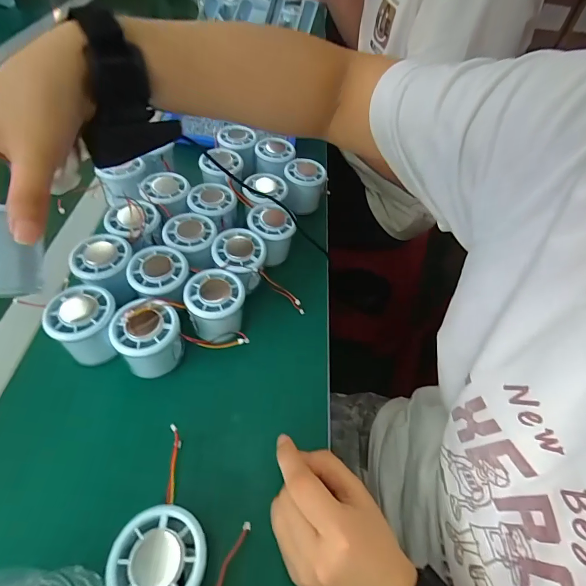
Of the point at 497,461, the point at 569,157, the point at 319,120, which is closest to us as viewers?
the point at 569,157

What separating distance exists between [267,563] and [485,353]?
22.7 centimetres

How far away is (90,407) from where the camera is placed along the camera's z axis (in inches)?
15.34

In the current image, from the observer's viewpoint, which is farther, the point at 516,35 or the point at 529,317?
the point at 516,35

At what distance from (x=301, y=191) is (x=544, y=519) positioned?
39.8 cm

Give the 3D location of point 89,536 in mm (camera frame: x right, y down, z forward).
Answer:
(-187, 221, 346)

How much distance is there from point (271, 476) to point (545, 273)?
267 millimetres

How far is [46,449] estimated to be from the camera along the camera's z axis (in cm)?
36.6

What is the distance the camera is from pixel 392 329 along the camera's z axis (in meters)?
1.066

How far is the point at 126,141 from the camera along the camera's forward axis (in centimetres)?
27.5

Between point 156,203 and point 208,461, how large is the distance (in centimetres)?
28.2

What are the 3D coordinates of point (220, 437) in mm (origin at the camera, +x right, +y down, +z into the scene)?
(-66, 129, 334)

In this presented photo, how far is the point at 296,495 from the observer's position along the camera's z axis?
25.2 cm

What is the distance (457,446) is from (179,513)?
0.706 ft

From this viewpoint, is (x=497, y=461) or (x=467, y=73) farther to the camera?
(x=497, y=461)

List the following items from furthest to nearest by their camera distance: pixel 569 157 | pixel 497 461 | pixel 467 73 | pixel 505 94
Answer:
pixel 497 461 > pixel 467 73 > pixel 505 94 > pixel 569 157

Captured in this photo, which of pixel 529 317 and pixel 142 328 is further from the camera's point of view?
pixel 142 328

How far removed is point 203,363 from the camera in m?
0.358

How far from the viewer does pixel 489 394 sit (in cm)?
25.7

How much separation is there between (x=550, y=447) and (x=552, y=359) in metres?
0.057

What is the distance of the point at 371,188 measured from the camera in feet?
2.272

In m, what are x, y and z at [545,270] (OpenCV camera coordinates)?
(0.153, -0.015, 0.216)

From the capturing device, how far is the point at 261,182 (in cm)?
45.2
